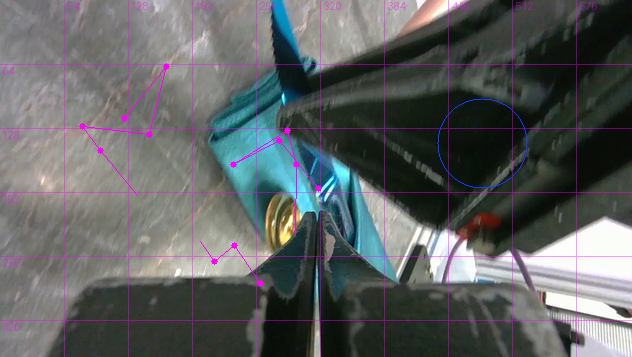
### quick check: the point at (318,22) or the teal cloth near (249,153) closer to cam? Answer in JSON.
{"value": "teal cloth near (249,153)"}

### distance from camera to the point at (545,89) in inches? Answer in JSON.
{"value_in": 2.9}

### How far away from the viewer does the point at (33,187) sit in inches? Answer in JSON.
{"value_in": 4.4}

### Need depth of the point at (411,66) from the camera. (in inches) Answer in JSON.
{"value_in": 3.8}

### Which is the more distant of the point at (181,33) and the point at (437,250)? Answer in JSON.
{"value": "point at (437,250)"}

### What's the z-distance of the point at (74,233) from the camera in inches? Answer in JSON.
{"value_in": 4.8}

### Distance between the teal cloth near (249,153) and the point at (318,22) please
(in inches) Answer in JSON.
{"value_in": 5.0}

